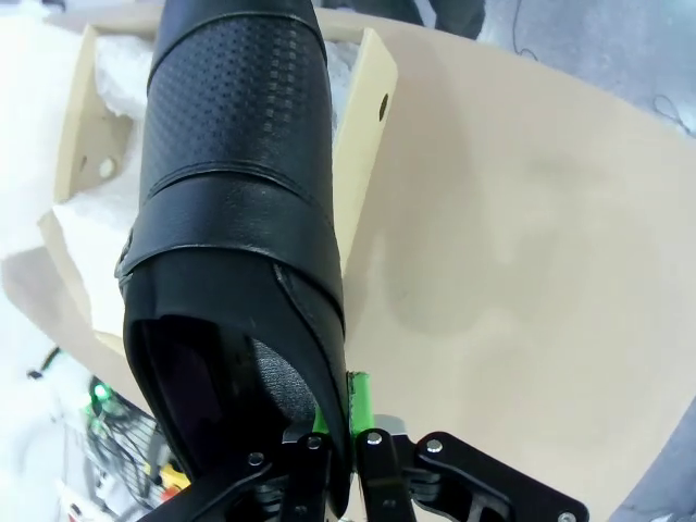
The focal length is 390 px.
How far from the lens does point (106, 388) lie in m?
0.717

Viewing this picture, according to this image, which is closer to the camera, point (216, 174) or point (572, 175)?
point (216, 174)

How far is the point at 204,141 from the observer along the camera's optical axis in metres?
0.100

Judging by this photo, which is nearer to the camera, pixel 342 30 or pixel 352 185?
pixel 342 30

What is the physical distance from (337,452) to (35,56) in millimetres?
585

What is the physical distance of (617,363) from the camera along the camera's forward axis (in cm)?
33.9

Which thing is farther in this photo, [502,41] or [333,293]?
[502,41]

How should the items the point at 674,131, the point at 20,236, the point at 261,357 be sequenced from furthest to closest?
the point at 20,236 > the point at 674,131 > the point at 261,357

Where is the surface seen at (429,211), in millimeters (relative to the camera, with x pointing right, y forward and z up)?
(78, 371, 54)

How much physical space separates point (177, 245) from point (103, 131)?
0.431 meters

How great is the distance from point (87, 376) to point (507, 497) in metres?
0.920

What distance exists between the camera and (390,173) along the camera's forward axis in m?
0.374

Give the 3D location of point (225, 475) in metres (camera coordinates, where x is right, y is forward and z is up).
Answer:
(-0.031, 0.088, -0.052)

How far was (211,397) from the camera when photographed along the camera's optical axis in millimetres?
124

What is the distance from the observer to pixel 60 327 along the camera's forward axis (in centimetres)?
59.1

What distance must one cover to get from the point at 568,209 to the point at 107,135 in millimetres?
516

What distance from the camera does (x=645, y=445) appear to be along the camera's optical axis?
1.118 ft

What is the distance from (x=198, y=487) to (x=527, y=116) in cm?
37.3

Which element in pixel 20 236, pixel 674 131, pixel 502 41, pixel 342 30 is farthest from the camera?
pixel 502 41

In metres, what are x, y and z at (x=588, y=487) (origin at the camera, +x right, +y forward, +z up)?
(0.298, 0.371, -0.269)

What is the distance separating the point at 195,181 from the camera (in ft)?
0.317

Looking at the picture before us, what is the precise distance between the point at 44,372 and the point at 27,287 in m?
0.204

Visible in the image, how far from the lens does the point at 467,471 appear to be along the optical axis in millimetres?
87
